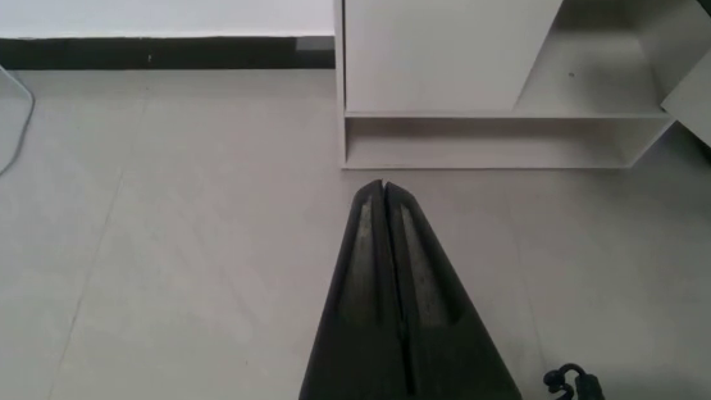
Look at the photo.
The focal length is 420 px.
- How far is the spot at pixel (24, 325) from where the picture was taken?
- Maybe 58.7cm.
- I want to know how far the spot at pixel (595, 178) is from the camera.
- I'd say 76.5cm.
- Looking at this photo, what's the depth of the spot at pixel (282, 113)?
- I'd say 81.8cm.
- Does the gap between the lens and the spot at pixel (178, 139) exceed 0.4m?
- Yep.
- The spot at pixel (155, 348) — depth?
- I'd say 57.5cm.
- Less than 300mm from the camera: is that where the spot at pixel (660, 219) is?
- Nope.
